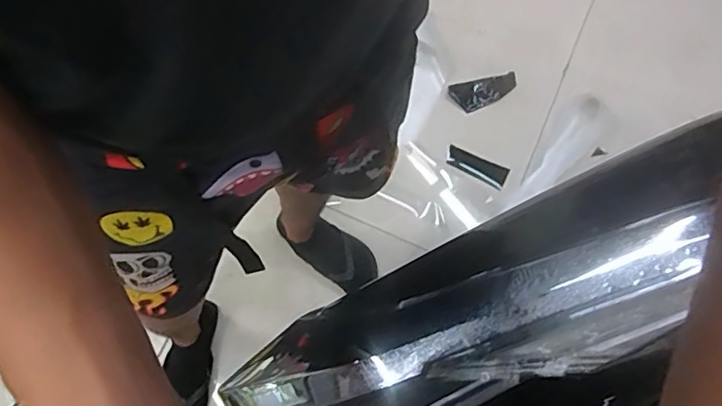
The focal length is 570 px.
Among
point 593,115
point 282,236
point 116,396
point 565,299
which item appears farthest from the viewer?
point 593,115

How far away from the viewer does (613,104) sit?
148.5cm

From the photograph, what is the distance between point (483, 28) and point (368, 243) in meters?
0.664

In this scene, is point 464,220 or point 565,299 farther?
point 464,220

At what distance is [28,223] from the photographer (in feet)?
0.916

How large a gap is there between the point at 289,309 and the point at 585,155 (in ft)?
2.676

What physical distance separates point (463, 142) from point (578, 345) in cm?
115.1

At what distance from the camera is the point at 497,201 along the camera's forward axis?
4.677ft

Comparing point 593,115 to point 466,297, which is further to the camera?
point 593,115

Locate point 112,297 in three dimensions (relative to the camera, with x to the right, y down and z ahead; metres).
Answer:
(-0.126, 0.048, 0.291)

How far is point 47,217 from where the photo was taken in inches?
11.24

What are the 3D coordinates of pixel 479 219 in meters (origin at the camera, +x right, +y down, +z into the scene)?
(0.292, 0.040, 1.414)

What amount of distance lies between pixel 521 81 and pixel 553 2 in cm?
28.6

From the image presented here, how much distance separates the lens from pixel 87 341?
0.264m

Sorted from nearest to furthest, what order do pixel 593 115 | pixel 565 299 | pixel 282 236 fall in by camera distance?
pixel 565 299, pixel 282 236, pixel 593 115

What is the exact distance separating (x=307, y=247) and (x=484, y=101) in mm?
596

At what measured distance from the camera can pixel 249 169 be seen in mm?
516

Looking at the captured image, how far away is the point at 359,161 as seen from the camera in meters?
0.695

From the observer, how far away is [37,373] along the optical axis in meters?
0.256

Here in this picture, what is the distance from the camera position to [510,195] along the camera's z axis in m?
1.436

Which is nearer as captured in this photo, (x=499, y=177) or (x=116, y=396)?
(x=116, y=396)

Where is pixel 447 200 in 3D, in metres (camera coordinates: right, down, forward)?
(0.215, -0.006, 1.431)

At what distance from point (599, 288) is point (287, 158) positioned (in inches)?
11.02
